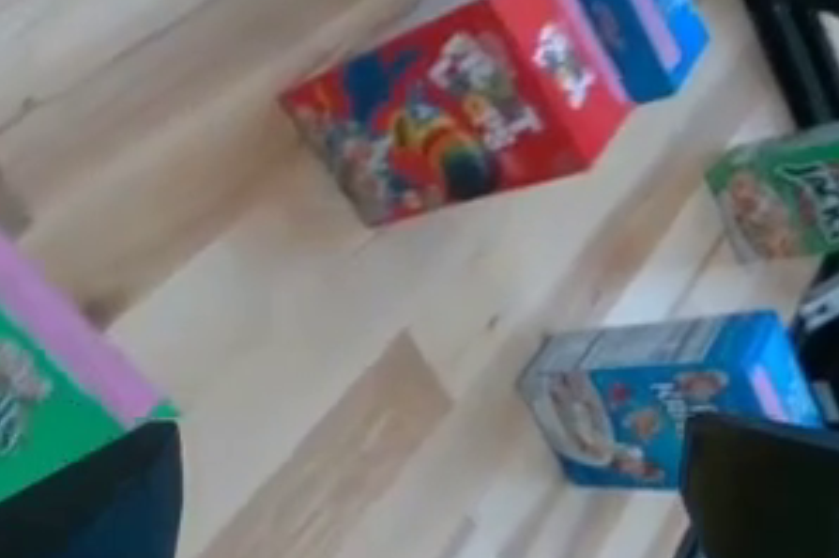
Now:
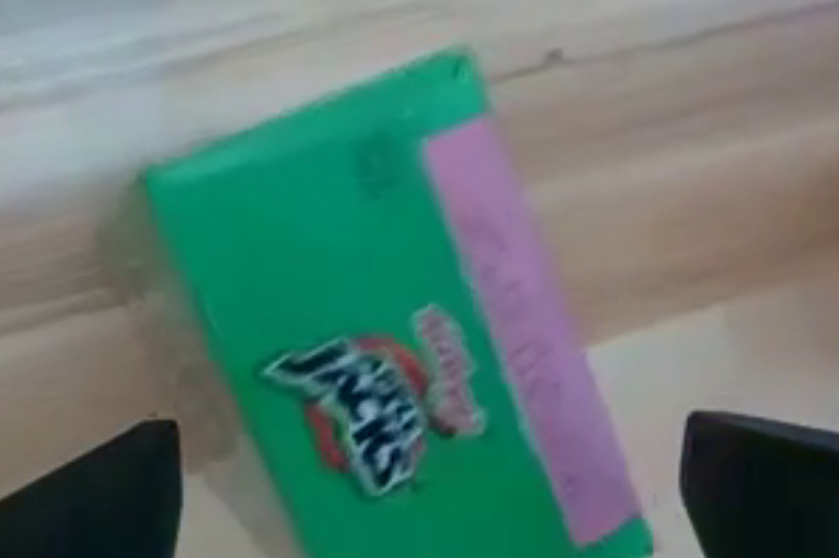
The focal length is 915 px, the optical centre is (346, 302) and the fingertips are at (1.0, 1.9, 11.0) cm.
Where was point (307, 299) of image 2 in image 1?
out of view
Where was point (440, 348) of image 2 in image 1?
[7, 358]
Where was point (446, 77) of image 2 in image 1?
out of view
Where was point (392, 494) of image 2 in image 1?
[13, 450]
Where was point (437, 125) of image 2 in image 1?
out of view
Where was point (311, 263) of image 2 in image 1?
out of view
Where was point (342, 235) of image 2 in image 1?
out of view
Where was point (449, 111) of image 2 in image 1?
out of view
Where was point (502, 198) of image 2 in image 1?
[7, 261]
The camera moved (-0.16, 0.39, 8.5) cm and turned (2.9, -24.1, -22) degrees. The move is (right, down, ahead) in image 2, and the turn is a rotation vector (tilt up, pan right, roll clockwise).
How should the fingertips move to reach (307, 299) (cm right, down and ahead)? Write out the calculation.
Same point in image 1: out of view, so can't triangulate
Depth by eye ≈ 10.0 cm
Right of the camera = (x - centre x) · depth / focal length = (307 - 346) · 10.0 / 915 = -0.4 cm
Down from the camera = (y - centre y) · depth / focal length = (299 - 302) · 10.0 / 915 = 0.0 cm
Offset = (right, down, depth) - fingertips = (-0.4, 0.0, 10.0) - (1.0, 1.9, 11.0) = (-1.4, -1.9, -1.0) cm
Between the fingers? no
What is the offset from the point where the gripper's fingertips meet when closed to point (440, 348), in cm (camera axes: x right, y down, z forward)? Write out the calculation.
Same point in image 1: (7, 358)
Lens distortion: small
Without the rotation = (7, 358) rotated by (-2.9, 24.1, 22) degrees = (392, 347)
Shift in x = 392 - 440 = -48 px
Pixels from centre = 392 - 346 = 46 px
Depth = (focal length · move right - pixels from centre · move ahead) / shift = (915 · (-0.16) - 46 · 8.5) / (-48) = (-146.4 - 391) / (-48) = -537.4 / (-48) = 11.2 cm
Right of the camera = (x - centre x) · depth / focal length = (440 - 346) · 11.2 / 915 = 1.2 cm
Down from the camera = (y - centre y) · depth / focal length = (348 - 302) · 11.2 / 915 = 0.6 cm
Offset = (right, down, depth) - fingertips = (1.2, 0.6, 11.2) - (1.0, 1.9, 11.0) = (0.2, -1.3, 0.2) cm
Between the fingers? maybe
